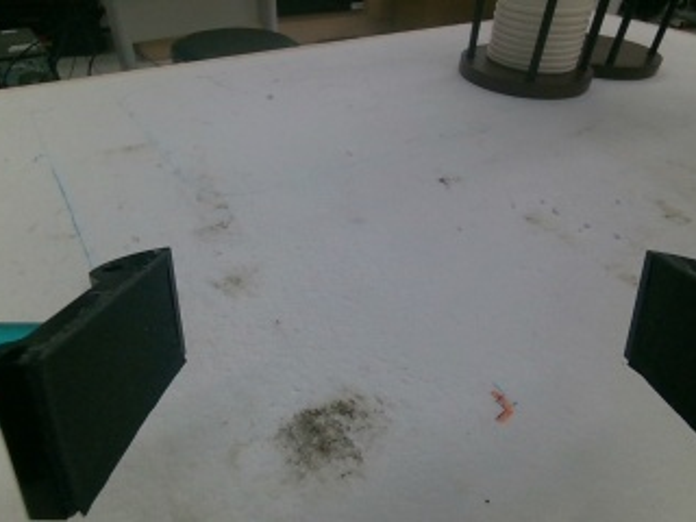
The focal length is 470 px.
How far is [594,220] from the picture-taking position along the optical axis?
0.23 metres

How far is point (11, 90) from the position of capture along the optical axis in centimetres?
33.6

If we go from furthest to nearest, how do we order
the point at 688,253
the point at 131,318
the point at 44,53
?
the point at 44,53 → the point at 688,253 → the point at 131,318

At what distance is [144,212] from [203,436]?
4.90 inches

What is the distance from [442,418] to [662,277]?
0.07m

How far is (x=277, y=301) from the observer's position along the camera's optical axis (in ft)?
0.57

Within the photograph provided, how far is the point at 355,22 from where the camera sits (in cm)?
232.4

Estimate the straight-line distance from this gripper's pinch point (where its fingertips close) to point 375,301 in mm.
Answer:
65

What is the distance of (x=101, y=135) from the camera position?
28.2cm

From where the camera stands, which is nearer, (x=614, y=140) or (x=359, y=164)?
(x=359, y=164)

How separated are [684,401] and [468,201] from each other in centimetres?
16.4

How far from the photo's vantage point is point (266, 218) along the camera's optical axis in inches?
8.55

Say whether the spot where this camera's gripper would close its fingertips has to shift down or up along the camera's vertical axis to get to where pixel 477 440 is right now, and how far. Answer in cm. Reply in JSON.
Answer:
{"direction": "down", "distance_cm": 4.4}

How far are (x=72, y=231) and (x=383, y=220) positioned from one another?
0.447ft

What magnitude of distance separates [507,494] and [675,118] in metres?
0.34

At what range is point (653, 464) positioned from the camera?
5.02 inches

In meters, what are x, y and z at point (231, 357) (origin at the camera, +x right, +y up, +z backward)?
(-0.037, -0.031, -0.152)

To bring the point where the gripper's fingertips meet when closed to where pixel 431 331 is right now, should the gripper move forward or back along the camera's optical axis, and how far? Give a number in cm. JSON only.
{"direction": "forward", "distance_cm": 5.2}

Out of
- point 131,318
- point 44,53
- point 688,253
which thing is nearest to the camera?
point 131,318

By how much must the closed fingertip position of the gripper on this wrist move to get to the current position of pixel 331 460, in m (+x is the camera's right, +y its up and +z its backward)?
(-0.018, -0.047, -0.014)

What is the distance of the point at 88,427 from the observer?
0.06m

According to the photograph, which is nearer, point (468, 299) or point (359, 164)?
point (468, 299)

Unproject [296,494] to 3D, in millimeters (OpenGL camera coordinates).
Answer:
(-13, -59, -118)

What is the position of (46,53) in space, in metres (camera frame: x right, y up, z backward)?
(-0.804, 0.556, -1.265)

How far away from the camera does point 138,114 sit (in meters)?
0.31

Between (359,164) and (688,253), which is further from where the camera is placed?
(359,164)

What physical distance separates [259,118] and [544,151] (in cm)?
18.3
